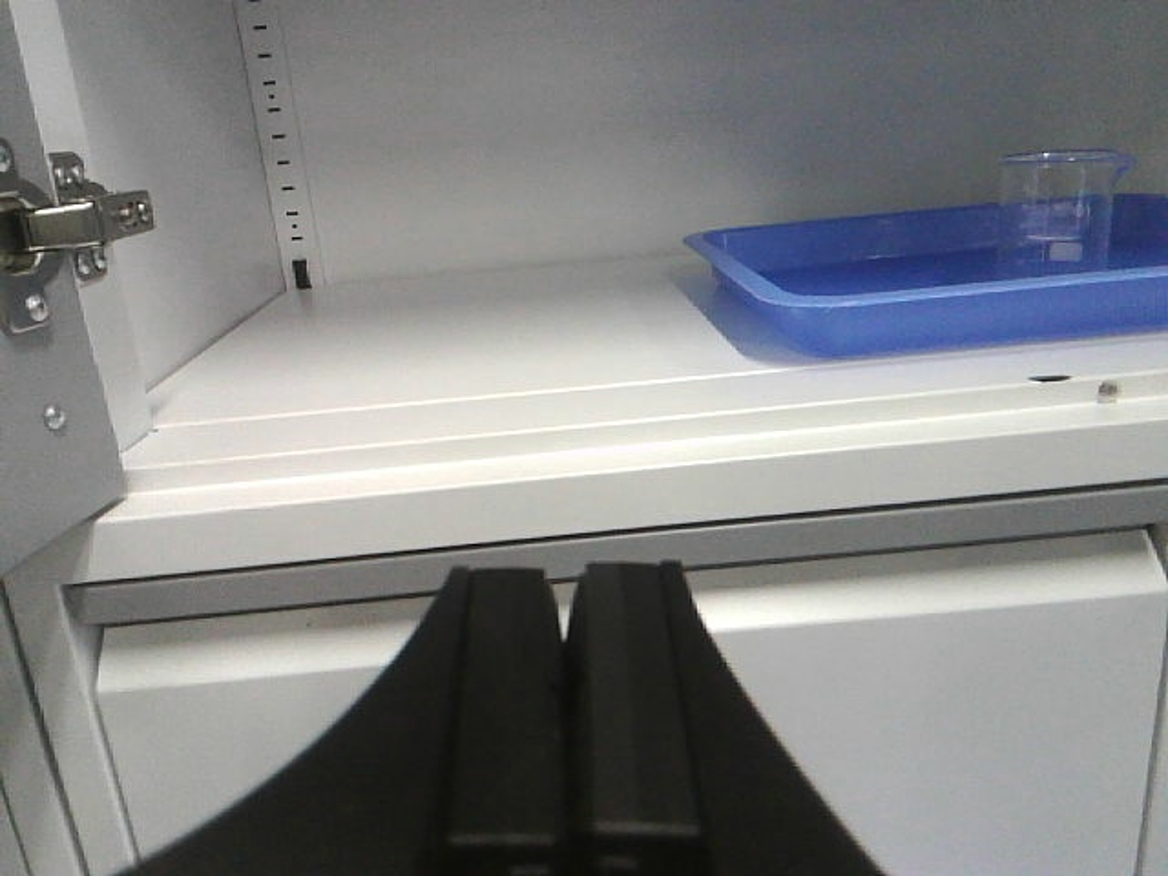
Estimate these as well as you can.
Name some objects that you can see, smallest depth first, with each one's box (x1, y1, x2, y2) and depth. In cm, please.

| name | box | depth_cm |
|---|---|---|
| clear glass beaker | [998, 150, 1135, 277] | 49.2 |
| blue plastic tray | [686, 195, 1168, 356] | 55.9 |

